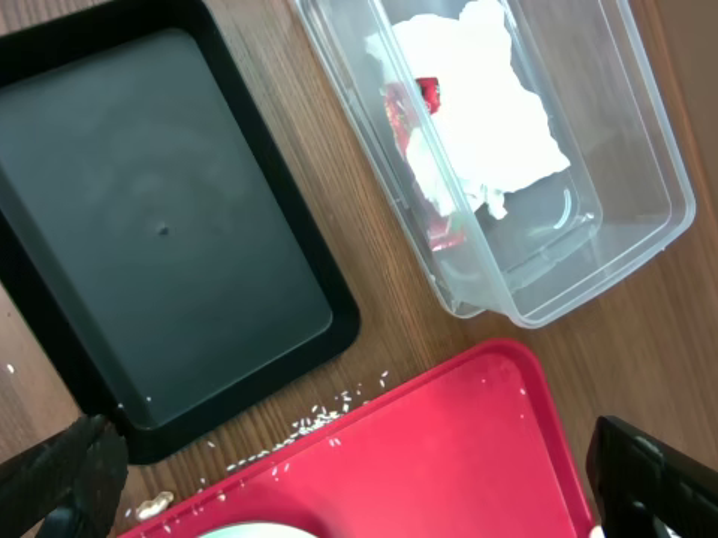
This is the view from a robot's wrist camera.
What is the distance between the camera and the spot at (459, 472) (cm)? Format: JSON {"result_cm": 42.1}
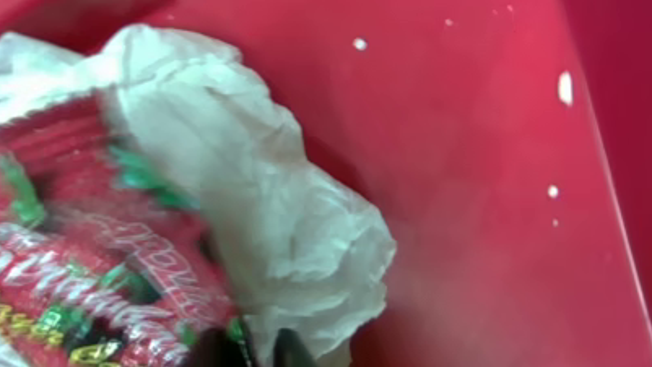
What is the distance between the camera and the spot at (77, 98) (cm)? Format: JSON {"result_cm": 7.9}
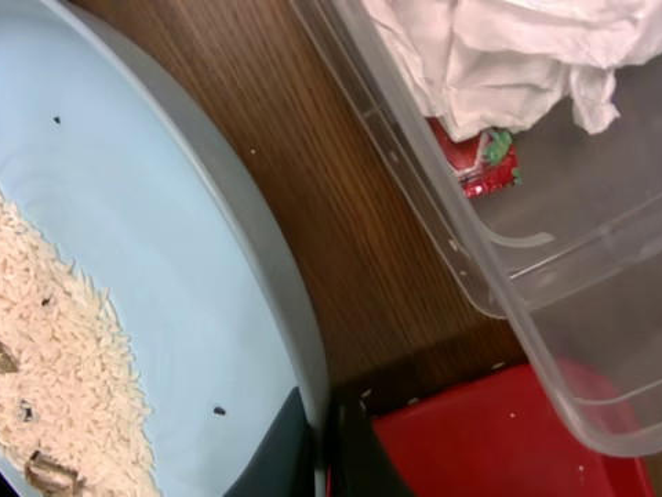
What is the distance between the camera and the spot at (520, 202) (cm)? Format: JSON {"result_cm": 19.8}
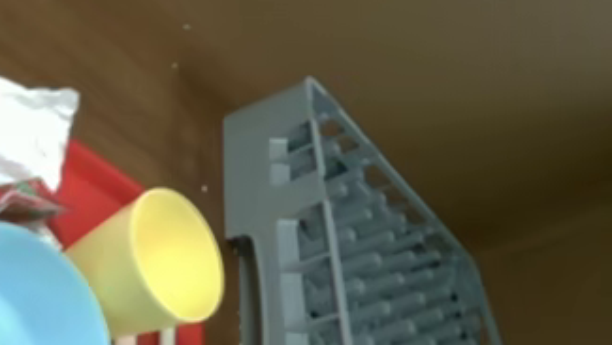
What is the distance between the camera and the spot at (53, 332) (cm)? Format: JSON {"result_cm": 30.7}
